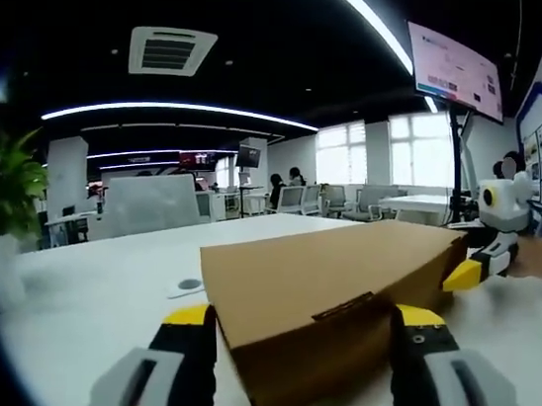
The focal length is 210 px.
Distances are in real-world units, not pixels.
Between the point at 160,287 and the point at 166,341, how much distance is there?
0.930ft

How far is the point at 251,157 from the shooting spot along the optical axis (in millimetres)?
3603

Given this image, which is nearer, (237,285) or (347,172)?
(237,285)

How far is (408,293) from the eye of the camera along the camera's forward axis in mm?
113

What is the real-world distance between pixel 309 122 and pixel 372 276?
19.334 feet

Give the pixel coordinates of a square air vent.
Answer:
[169,48]

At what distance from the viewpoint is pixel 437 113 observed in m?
3.284

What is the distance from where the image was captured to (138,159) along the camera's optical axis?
4.881 m

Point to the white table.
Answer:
(98, 295)

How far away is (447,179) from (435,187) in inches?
13.92

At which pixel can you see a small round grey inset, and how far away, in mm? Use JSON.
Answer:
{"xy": [188, 286], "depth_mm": 306}

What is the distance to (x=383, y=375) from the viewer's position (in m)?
0.110

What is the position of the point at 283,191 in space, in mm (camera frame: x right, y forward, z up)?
(181, 3079, 175)

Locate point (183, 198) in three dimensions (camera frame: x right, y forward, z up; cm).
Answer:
(-42.0, 93.6, 2.8)

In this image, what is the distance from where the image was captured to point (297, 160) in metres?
6.111

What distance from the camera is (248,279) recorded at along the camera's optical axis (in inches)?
5.06

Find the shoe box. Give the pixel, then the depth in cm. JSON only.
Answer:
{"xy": [329, 299], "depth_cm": 9.8}

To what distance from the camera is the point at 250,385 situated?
7.0cm

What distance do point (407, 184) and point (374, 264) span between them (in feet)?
16.626

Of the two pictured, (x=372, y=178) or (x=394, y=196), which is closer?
(x=394, y=196)

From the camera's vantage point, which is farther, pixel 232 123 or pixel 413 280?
pixel 232 123

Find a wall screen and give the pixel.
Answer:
[454, 69]
